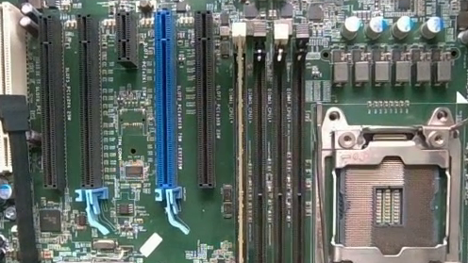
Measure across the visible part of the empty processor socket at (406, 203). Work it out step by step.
True size ≈ 7.6 cm
Edges: (319, 204), (459, 203)
Size in pixels = √((459 - 319)² + (204 - 203)²) = 140 px
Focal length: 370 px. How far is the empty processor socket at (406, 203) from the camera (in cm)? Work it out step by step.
Distance from the camera = focal length · true size / size in pixels = 370 · 7.6 / 140 = 20.1 cm
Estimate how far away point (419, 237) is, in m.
0.196
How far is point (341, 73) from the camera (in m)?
0.190
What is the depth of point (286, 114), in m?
0.196
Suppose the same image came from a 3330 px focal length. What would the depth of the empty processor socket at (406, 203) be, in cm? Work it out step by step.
Distance from the camera = focal length · true size / size in pixels = 3330 · 7.6 / 140 = 180.8 cm
